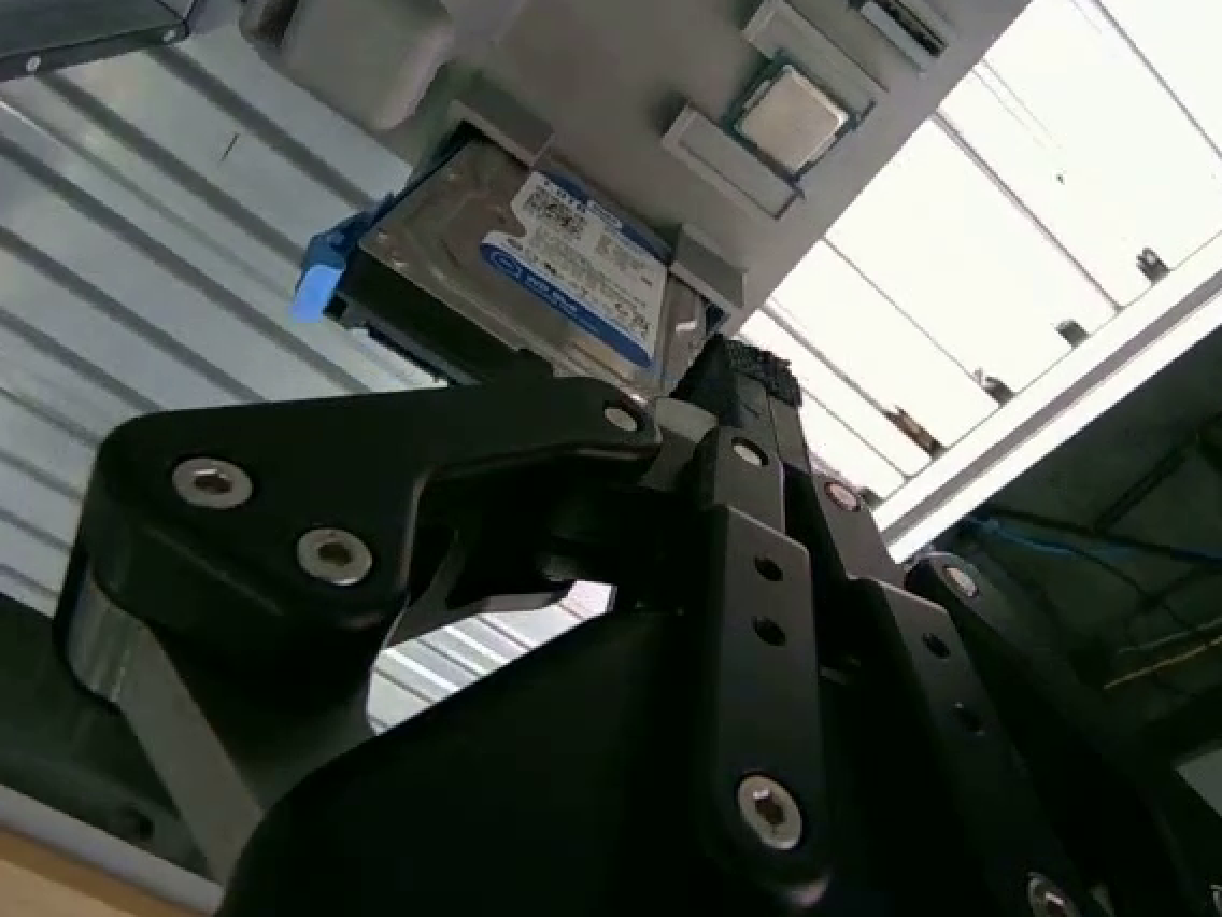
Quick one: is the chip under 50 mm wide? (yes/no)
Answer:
yes
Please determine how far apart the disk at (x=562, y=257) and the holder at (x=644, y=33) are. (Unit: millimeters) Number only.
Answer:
102
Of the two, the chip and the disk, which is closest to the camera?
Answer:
disk
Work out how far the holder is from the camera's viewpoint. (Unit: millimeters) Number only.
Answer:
307
